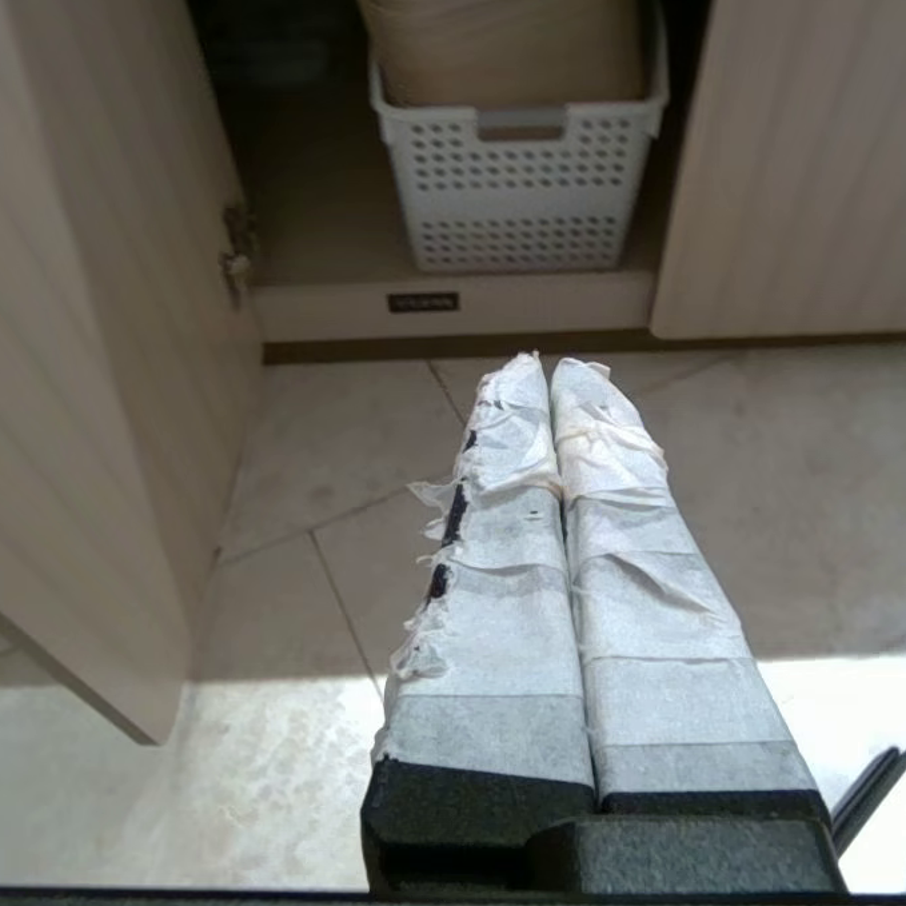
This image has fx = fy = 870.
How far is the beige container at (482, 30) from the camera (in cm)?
76.0
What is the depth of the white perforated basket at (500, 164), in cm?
80.2
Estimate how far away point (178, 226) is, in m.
0.68
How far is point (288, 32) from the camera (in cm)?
113.7
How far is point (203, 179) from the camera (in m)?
0.72
